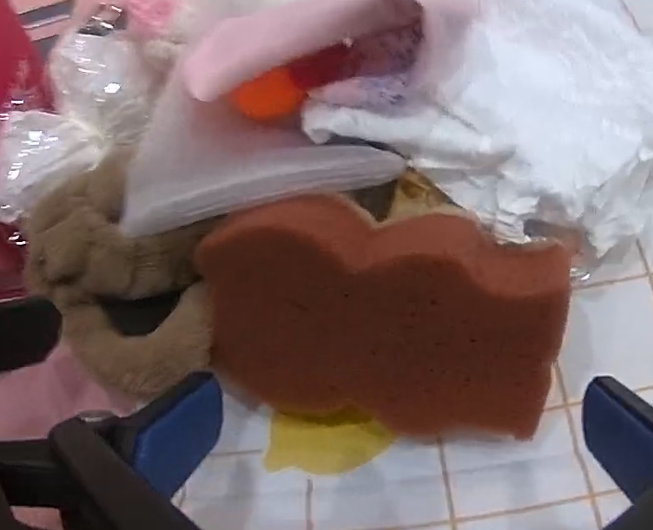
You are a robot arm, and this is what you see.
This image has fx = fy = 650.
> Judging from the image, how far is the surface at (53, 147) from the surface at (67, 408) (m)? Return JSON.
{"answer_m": 0.110}
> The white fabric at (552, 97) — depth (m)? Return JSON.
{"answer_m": 0.216}
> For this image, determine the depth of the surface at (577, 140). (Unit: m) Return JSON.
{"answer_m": 0.201}
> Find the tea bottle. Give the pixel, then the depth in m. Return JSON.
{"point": null, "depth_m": null}
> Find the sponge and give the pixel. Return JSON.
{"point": [388, 323]}
